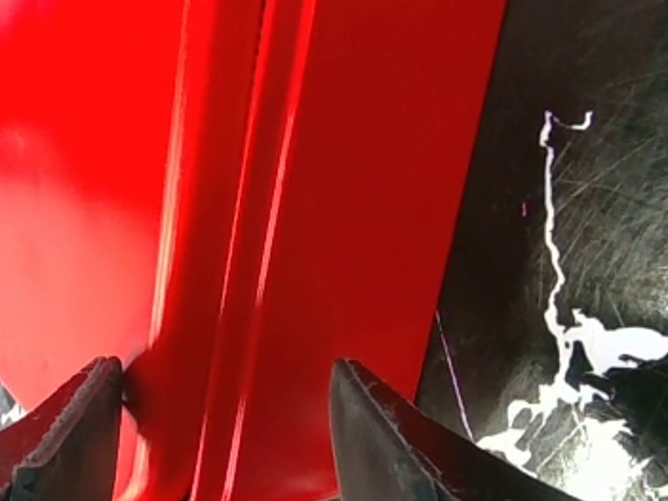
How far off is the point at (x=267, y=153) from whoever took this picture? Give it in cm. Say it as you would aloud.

Thirteen centimetres.

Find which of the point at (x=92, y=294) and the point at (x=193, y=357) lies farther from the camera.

The point at (x=92, y=294).

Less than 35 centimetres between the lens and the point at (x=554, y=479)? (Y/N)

Y.

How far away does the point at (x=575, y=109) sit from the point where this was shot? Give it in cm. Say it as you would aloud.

Fifteen centimetres.

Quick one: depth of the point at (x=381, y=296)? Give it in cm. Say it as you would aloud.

Sixteen centimetres.

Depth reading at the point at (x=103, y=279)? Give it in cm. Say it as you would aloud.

Fifteen centimetres.

